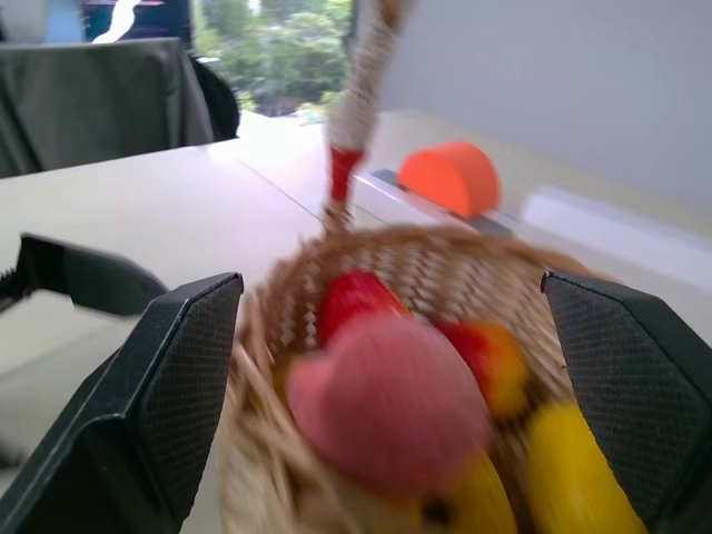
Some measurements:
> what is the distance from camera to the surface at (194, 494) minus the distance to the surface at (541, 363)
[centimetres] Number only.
-18
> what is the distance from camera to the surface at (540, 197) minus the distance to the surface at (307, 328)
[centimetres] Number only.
14
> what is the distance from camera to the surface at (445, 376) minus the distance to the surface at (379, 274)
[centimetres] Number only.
-13
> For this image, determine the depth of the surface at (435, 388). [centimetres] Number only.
13
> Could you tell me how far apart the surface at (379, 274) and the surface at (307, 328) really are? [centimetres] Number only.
6
